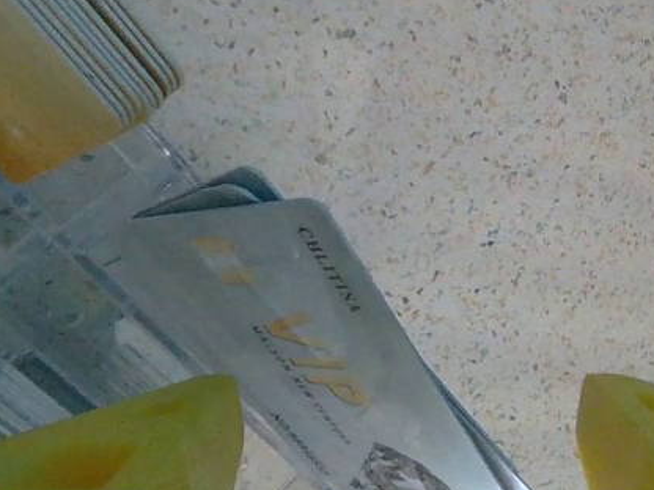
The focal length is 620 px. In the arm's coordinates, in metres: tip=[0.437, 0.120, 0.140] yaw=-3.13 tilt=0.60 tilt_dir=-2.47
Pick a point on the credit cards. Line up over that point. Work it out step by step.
Credit cards: at (288, 343)
Where the gripper would land: (364, 365)
Gap right in the picture ≈ -0.009 m
Gap up in the picture ≈ 0.001 m
Picture right, in the arm's axes = (cos(yaw), sin(yaw)) = (cos(-3.13), sin(-3.13)) = (-1.000, -0.012)
Picture up, in the arm's axes = (-sin(yaw), cos(yaw)) = (0.012, -1.000)
Move = gap right × picture right + gap up × picture up = -0.009 × (-1.000, -0.012) + 0.001 × (0.012, -1.000) = (0.009, -0.001) m
New position = tip + move = (0.437, 0.120) + (0.009, -0.001) = (0.446, 0.119) m
Distance to move = √(0.009² + (-0.001)²) = 0.009 m
Lined up before moving (within 0.02 m)? 0.009 < 0.02, so yes
